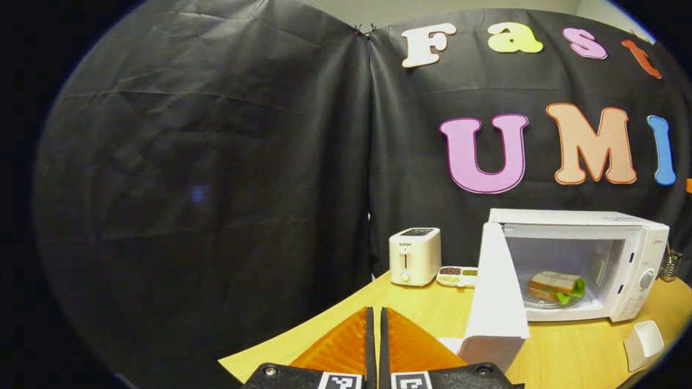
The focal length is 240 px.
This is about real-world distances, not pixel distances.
Q: Please give distance of pixel (192,236) from pixel (353,196).
A: About 571 millimeters
Q: What's the z-distance of pixel (353,196) from the camera?
A: About 857 millimeters
Q: How far off is pixel (192,236) from whoever took this picture?
A: About 435 millimeters
Q: what depth is pixel (190,119) at
A: About 432 millimeters
Q: Along the viewing direction, how far away is pixel (324,222)?
A: About 745 millimeters
Q: Check: pixel (348,264) nearer than 2000 millimeters to camera? Answer yes or no.
A: Yes
